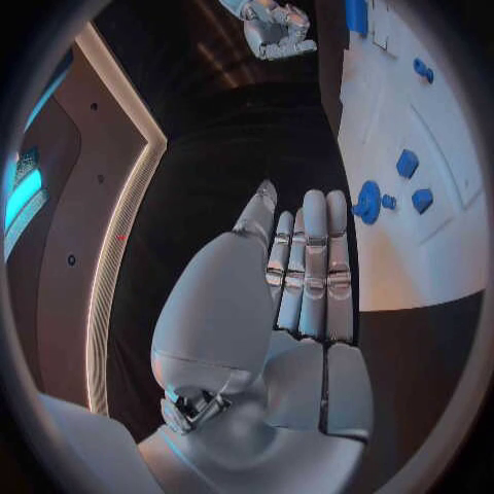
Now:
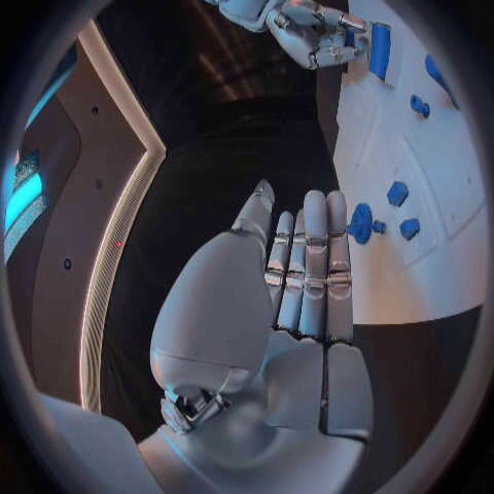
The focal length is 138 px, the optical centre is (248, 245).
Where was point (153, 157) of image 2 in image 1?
[155, 149]
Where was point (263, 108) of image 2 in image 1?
[265, 94]
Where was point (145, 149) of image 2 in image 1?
[146, 141]
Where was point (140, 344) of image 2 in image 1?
[145, 335]
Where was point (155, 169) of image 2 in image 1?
[157, 160]
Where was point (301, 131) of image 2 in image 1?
[303, 115]
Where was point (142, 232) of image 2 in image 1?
[145, 224]
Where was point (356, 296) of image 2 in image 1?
[363, 283]
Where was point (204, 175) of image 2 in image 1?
[206, 163]
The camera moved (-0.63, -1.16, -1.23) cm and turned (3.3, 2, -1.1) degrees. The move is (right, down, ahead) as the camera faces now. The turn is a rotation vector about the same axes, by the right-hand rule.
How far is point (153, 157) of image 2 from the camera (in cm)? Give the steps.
Same point in image 1: (155, 149)
Lens distortion: too large to triangulate
Depth ~ 103.1 cm
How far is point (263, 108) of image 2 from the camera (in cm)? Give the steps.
Same point in image 1: (265, 94)
Lens distortion: too large to triangulate
Depth ~ 88.1 cm
